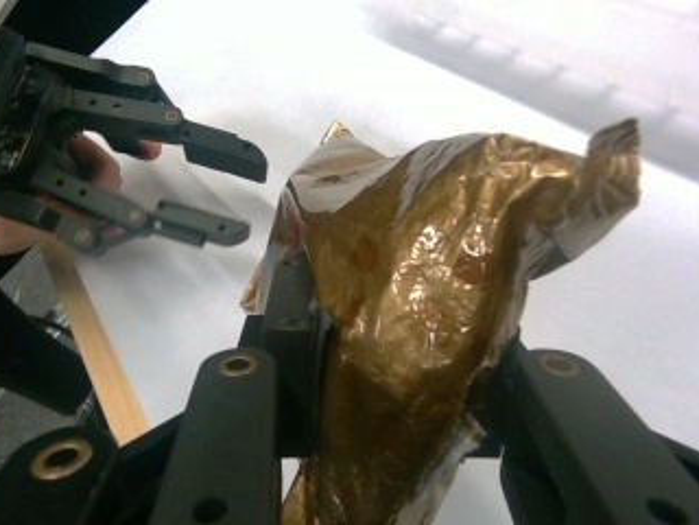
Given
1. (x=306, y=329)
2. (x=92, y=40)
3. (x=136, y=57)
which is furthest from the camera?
(x=92, y=40)

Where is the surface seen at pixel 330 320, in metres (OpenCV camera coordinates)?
(-0.003, 0.009, 0.074)

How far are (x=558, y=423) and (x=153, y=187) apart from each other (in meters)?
0.29

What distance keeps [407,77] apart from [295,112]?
6.6 cm

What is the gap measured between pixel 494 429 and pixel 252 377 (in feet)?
0.14

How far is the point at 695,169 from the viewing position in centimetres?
17.9

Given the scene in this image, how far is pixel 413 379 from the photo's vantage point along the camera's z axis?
0.220 feet

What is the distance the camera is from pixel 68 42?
1.495 feet

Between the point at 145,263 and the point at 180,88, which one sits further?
the point at 180,88

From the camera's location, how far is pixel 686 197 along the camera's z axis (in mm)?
176

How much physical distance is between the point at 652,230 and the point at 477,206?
143mm

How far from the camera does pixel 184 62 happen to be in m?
0.34

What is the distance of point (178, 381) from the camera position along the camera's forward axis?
0.23 meters

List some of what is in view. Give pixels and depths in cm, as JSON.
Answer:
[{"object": "foil", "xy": [433, 250], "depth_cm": 6.7}]

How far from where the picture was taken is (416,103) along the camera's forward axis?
24.4cm

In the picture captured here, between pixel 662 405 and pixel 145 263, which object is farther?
pixel 145 263

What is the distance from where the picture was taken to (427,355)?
6.7 centimetres

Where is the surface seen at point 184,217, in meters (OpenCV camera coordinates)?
(-0.070, -0.019, 0.199)
